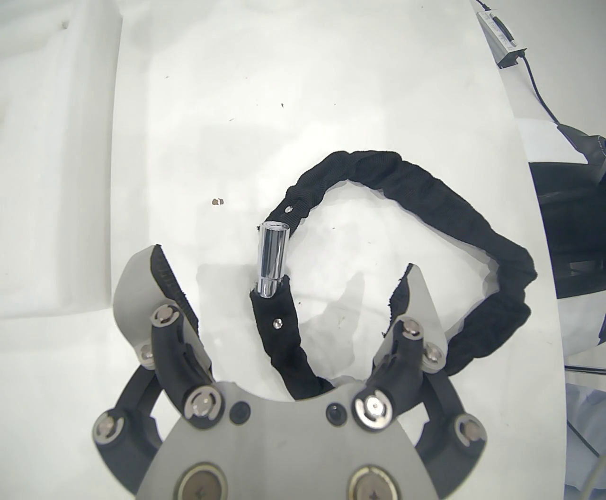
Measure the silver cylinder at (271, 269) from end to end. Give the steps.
Real size ≈ 4.9 cm
Endpoints: (270, 297), (275, 221)
Apparent size = sqrt((275 - 270)^2 + (297 - 221)^2) = 76 px
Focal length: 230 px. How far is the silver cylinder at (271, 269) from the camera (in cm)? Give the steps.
Depth = focal length * real size / apparent size = 230 * 4.9 / 76 = 14.8 cm
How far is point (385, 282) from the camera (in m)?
0.18
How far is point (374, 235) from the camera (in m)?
0.18
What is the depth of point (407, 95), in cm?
20.4
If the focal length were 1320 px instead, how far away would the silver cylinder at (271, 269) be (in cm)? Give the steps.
Depth = focal length * real size / apparent size = 1320 * 4.9 / 76 = 85.1 cm
